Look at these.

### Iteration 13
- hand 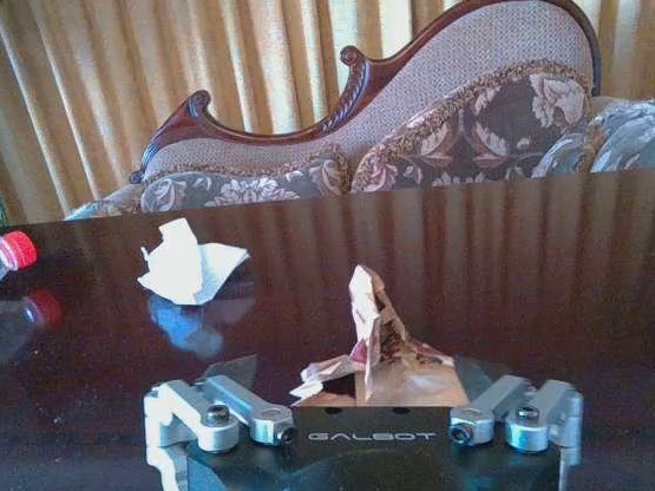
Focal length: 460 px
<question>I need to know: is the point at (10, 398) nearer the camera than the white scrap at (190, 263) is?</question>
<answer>yes</answer>

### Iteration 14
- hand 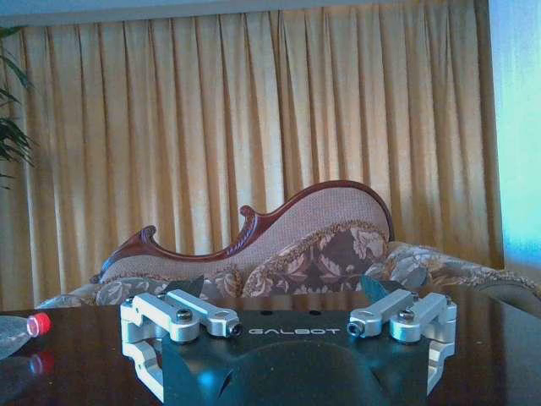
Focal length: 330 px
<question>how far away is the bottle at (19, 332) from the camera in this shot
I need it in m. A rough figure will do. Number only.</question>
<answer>0.48</answer>
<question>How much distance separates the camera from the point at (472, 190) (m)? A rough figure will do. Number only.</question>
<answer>2.43</answer>
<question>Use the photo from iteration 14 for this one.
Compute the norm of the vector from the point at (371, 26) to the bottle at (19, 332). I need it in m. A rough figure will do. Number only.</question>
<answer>2.70</answer>

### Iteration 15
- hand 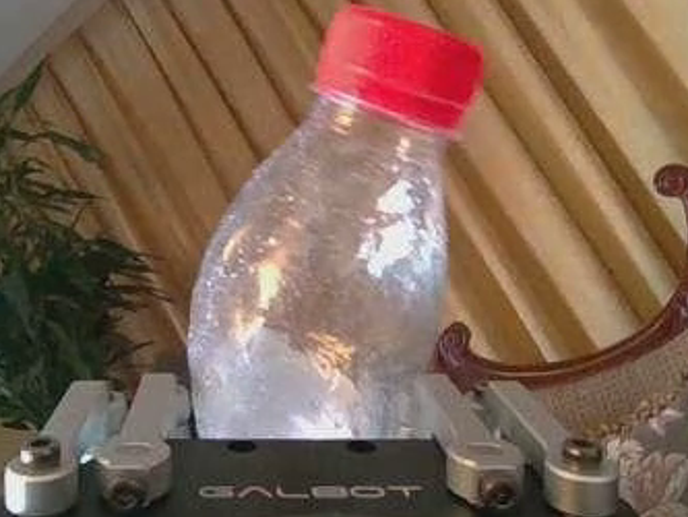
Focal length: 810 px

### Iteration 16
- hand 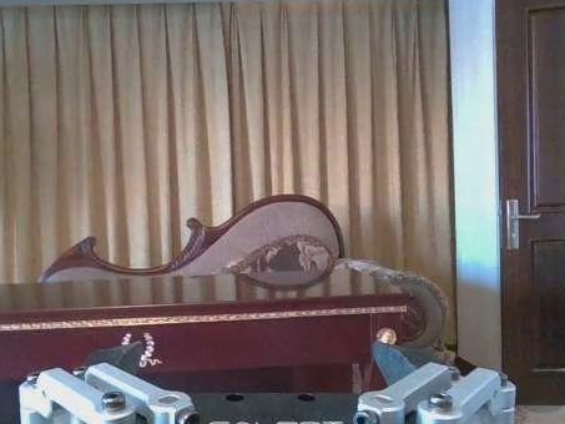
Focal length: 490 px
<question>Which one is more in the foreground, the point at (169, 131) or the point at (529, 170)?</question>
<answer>point at (529, 170)</answer>
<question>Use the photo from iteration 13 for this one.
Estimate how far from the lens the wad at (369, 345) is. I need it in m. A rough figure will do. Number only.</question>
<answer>0.23</answer>
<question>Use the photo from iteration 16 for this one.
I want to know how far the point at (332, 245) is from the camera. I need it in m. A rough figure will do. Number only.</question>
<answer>2.70</answer>
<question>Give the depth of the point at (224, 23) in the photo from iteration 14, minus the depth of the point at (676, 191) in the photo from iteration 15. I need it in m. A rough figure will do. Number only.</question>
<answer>0.72</answer>
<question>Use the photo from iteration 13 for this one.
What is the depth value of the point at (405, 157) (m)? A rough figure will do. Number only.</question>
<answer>1.41</answer>
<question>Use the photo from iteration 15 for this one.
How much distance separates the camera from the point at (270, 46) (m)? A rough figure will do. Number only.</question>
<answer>2.51</answer>
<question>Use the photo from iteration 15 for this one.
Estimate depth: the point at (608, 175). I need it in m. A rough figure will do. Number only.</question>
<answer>2.22</answer>
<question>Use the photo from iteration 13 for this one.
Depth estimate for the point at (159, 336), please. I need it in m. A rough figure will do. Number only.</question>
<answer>0.31</answer>
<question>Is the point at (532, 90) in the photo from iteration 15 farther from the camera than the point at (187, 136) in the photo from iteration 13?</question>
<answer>yes</answer>
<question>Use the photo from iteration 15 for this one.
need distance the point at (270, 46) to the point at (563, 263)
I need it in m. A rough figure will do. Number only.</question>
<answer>1.09</answer>
